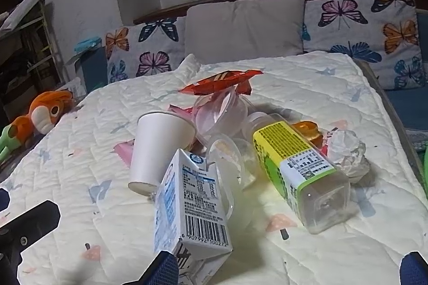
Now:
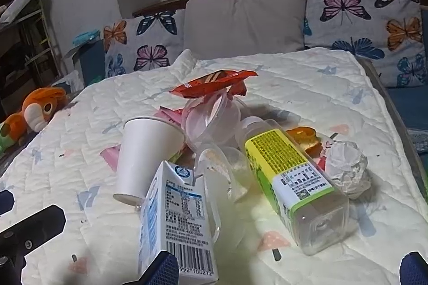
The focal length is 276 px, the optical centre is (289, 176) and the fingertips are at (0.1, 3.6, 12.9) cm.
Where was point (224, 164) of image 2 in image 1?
[233, 153]
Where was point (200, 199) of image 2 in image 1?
[213, 182]
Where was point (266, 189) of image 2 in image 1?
[273, 175]
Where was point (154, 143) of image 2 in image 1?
[168, 135]
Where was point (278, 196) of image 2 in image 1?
[285, 178]
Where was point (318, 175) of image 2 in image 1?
[321, 159]
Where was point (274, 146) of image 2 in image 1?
[279, 135]
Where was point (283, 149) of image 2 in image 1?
[288, 138]
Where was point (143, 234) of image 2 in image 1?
[159, 216]
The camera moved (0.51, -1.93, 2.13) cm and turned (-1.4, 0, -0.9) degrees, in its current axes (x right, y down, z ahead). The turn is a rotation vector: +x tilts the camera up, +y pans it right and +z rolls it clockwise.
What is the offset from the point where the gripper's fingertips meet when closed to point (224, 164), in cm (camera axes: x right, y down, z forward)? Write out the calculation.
Match in image 1: (233, 153)
Lens distortion: small
Without the rotation = (233, 153) rotated by (1.4, 0, 0.9) degrees = (233, 145)
Parallax in y = 145 - 164 = -19 px
Pixels from centre = 145 - 176 = -31 px
Depth = (focal length * move down - pixels from centre * move ahead) / parallax = (276 * (-1.93) - (-31) * 2.13) / (-19) = (-532.68 - (-66.03)) / (-19) = -466.65 / (-19) = 24.6 cm
Right of the camera = (x - centre x) * depth / focal length = (224 - 289) * 24.6 / 276 = -5.8 cm
Down from the camera = (y - centre y) * depth / focal length = (164 - 176) * 24.6 / 276 = -1.1 cm
From the fingertips = (right, down, depth) - fingertips = (-5.8, -1.1, 24.6) - (0.1, 3.6, 12.9) = (-5.9, -4.7, 11.7) cm
Is that point where the fingertips would close? no
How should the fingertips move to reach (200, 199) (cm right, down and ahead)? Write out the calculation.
Match in image 1: (213, 182)
Lens distortion: small
Without the rotation = (213, 182) rotated by (1.4, 0, 0.9) degrees = (213, 174)
Parallax in y = 174 - 199 = -25 px
Pixels from centre = 174 - 176 = -2 px
Depth = (focal length * move down - pixels from centre * move ahead) / parallax = (276 * (-1.93) - (-2) * 2.13) / (-25) = (-532.68 - (-4.26)) / (-25) = -528.42 / (-25) = 21.1 cm
Right of the camera: about -7.1 cm
Down from the camera: about 1.8 cm
From the fingertips = (right, down, depth) - fingertips = (-7.1, 1.8, 21.1) - (0.1, 3.6, 12.9) = (-7.2, -1.8, 8.2) cm
Is that point where the fingertips would close? no
